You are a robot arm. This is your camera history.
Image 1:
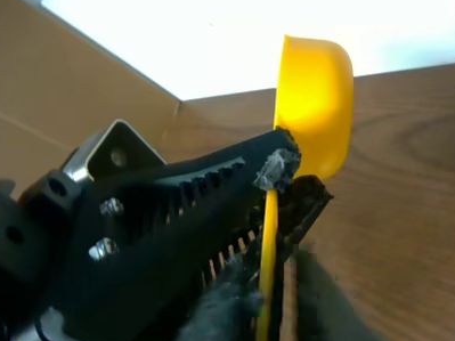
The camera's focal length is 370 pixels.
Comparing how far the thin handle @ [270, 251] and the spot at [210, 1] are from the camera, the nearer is the thin handle @ [270, 251].
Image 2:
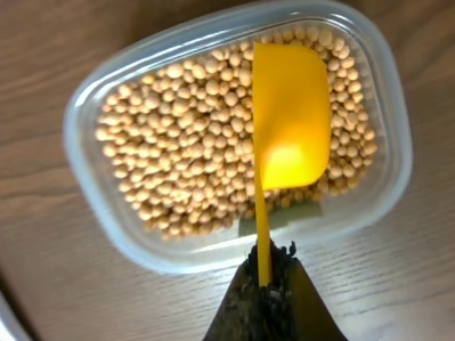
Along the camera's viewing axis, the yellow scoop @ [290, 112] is 14.1 cm out.
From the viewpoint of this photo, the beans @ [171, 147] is 19.3 cm away.
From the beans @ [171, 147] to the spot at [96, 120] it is 3.9 cm.
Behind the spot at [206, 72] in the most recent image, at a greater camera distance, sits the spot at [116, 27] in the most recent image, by 5.3 cm.
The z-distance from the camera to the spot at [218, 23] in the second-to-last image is 54.1 cm.
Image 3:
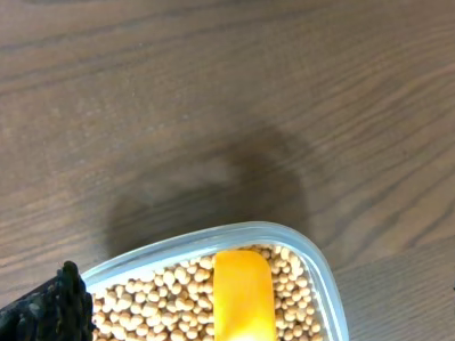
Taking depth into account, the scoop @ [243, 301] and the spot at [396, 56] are 20.5 cm apart.
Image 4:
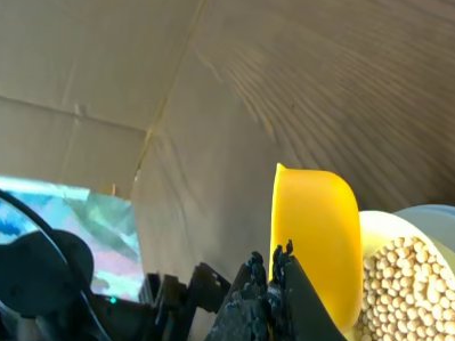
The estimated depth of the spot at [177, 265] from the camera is 67.0 cm.
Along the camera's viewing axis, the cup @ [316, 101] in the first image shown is 13.1 cm out.
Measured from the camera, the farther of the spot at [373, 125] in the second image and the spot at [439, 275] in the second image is the spot at [439, 275] in the second image.
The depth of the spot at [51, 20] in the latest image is 78.1 cm.
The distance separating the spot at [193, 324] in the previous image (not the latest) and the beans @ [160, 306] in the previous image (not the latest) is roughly 2.2 cm.
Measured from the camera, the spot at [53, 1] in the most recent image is 76.1 cm away.
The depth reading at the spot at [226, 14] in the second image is 16.5 cm.
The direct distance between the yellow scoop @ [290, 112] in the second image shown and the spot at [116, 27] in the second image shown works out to 14.9 cm.
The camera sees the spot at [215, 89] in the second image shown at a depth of 18.3 cm.
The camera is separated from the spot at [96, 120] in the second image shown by 18.9 cm.
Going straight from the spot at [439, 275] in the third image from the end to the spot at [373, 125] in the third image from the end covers 17.0 cm.
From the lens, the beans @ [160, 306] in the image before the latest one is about 21.8 cm away.
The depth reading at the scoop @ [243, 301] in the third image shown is 18.8 cm.
